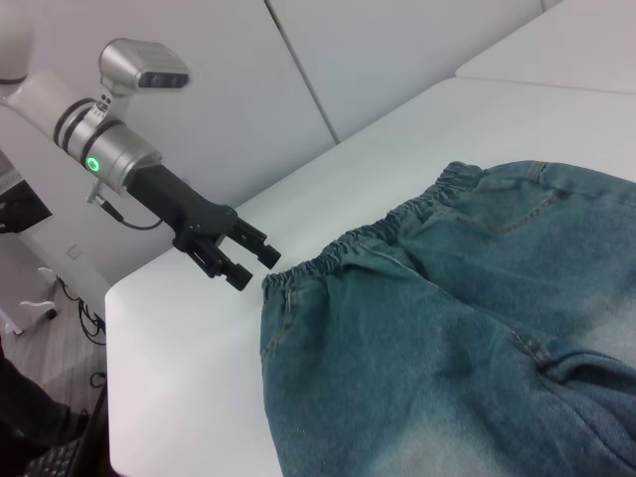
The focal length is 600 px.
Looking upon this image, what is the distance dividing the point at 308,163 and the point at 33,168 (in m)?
0.37

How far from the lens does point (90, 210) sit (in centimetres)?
82.7

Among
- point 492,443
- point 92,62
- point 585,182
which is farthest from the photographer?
point 92,62

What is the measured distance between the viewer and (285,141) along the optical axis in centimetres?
87.8

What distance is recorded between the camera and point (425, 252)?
540 millimetres

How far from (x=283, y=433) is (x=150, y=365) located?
0.24 metres

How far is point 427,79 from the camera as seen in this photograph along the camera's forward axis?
3.023 feet

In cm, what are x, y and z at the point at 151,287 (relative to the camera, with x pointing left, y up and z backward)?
(22.7, -6.3, -79.1)

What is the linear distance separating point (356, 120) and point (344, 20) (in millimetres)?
143

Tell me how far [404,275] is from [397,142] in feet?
1.07

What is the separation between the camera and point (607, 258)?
1.459 feet

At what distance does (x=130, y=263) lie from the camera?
2.884 feet

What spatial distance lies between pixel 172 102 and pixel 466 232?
0.45m

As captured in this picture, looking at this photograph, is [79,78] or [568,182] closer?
[568,182]

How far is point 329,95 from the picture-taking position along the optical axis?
2.871ft

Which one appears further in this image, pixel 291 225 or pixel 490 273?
pixel 291 225

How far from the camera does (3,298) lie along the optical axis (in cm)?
242.1

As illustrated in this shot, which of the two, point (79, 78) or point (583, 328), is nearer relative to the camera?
point (583, 328)

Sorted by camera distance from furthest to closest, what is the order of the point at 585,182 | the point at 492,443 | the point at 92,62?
the point at 92,62
the point at 585,182
the point at 492,443

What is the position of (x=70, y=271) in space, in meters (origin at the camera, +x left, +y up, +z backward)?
(0.664, -0.083, -1.582)

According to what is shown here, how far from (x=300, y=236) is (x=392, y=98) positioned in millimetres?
320

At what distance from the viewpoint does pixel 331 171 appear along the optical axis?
833mm

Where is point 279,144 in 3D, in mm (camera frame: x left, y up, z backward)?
(66, 139, -876)
